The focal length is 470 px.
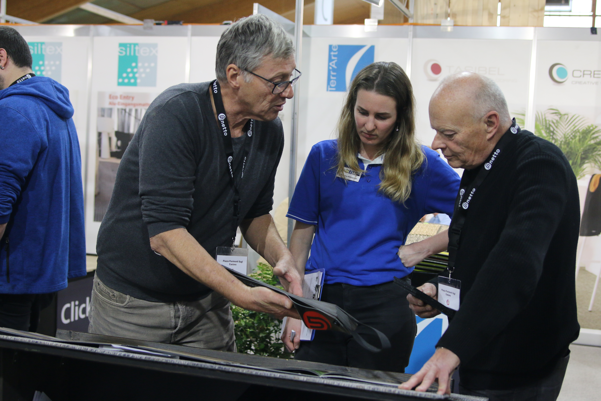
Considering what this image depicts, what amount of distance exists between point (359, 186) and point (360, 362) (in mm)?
616

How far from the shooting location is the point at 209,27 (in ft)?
15.7

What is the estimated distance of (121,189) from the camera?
4.67 feet

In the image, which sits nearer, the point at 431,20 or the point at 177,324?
the point at 177,324

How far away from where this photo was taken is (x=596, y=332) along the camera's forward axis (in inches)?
169

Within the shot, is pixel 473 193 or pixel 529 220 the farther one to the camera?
pixel 473 193

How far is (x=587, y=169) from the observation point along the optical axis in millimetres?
4273

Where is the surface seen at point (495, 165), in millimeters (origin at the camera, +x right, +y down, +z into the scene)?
(505, -91, 1231)

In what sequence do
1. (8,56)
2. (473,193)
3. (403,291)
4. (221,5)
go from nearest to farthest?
(473,193)
(403,291)
(8,56)
(221,5)

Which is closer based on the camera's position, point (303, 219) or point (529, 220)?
point (529, 220)

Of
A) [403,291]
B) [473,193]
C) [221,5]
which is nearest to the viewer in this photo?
[473,193]

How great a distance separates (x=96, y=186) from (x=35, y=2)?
157 inches

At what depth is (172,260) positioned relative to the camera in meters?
1.28

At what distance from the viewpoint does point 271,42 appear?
134 cm

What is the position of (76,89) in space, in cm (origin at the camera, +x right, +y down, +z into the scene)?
(-242, -119, 512)

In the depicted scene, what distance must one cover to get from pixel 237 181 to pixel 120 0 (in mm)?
7342

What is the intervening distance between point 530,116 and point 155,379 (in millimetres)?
4291

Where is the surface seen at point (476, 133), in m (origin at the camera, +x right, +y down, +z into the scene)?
(0.46, -0.17, 1.24)

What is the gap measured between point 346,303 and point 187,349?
0.66 m

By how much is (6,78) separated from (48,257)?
2.65 ft

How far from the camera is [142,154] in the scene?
1.29 metres

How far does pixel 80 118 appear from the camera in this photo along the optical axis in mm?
5074

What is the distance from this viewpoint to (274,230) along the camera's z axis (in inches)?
68.5
